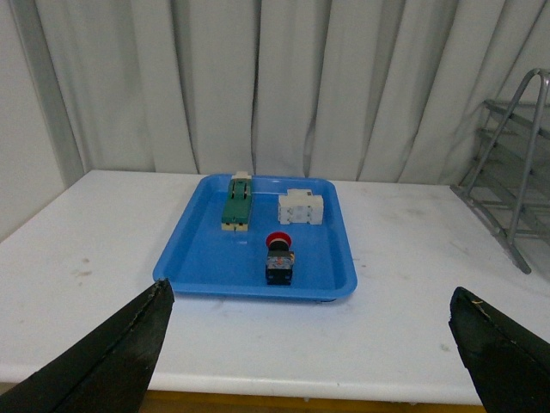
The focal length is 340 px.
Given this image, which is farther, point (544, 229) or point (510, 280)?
point (544, 229)

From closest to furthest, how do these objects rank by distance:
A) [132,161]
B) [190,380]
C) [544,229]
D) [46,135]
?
[190,380] → [544,229] → [46,135] → [132,161]

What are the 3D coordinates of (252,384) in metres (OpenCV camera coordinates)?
(-0.023, 0.176, 0.349)

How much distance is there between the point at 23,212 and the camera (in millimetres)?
588

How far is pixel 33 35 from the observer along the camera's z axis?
1.907 ft

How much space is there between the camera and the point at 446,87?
2.014 feet

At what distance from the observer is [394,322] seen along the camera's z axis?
0.42m

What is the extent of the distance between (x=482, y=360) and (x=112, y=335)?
8.9 cm

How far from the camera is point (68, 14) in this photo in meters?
0.57

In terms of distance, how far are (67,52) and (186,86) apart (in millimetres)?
212

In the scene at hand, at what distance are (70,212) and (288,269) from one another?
1.396ft

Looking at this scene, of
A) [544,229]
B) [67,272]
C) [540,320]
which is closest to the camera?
[540,320]

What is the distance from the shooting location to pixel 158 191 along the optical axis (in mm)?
684

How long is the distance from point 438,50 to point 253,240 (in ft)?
1.52

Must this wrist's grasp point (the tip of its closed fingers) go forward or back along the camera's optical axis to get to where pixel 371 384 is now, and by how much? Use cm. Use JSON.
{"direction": "forward", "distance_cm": 24.8}

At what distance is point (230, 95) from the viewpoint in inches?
25.04

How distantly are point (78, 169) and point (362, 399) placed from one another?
0.69 m

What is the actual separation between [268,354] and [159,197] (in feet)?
1.33

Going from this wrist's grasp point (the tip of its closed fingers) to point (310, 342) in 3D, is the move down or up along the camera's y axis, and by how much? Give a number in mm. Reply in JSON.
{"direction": "down", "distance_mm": 127}

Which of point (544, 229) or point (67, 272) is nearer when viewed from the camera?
point (67, 272)

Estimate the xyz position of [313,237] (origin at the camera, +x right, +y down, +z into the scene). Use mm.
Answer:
(63, 41, 563)

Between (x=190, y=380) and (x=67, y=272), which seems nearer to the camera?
(x=190, y=380)

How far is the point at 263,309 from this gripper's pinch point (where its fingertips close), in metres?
0.34

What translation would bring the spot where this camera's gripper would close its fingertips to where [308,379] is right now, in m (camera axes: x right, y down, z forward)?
(0.026, 0.151, 0.250)

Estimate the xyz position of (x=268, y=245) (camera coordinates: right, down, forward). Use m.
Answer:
(-0.009, 0.050, 0.504)

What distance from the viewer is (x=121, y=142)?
2.297 feet

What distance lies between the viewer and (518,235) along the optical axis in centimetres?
57.7
